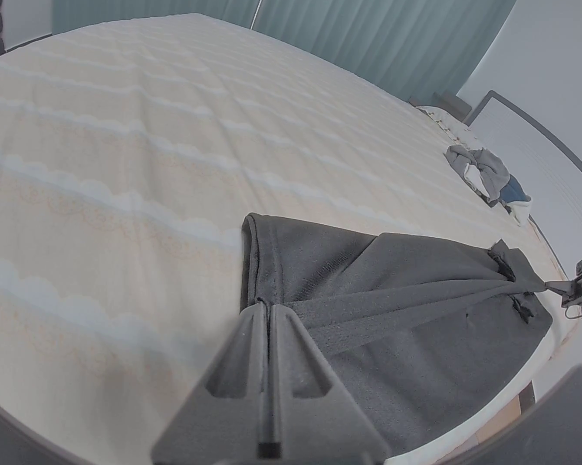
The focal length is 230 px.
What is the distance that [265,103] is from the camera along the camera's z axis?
31.4 cm

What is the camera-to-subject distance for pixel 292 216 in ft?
0.640

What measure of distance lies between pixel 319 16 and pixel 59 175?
168.4 centimetres

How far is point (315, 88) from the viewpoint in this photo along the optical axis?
49.3 centimetres

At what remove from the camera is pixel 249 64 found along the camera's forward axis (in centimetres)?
41.9

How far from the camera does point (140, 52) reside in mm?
268

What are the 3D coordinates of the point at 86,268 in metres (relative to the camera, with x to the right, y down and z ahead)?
(-0.112, 0.025, 0.096)

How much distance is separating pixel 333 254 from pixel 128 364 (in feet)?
0.475

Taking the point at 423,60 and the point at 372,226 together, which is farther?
the point at 423,60

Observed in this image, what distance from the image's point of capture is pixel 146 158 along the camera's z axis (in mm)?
155

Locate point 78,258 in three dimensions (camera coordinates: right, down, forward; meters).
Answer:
(-0.119, 0.020, 0.096)

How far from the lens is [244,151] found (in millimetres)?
219

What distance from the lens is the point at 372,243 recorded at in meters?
0.196

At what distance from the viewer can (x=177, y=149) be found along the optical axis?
0.179m

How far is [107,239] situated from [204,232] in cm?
6.3

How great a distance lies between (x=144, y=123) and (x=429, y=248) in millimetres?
320

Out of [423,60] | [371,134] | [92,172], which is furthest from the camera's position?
[423,60]

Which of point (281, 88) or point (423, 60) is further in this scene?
point (423, 60)

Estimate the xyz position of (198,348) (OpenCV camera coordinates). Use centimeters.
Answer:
(-4.6, 6.2, 10.7)

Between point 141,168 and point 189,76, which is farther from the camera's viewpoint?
point 189,76

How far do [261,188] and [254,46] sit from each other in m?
0.709

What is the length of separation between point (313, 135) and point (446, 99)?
1.952 meters

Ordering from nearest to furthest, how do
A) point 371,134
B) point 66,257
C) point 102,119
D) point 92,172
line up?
point 66,257 → point 92,172 → point 102,119 → point 371,134
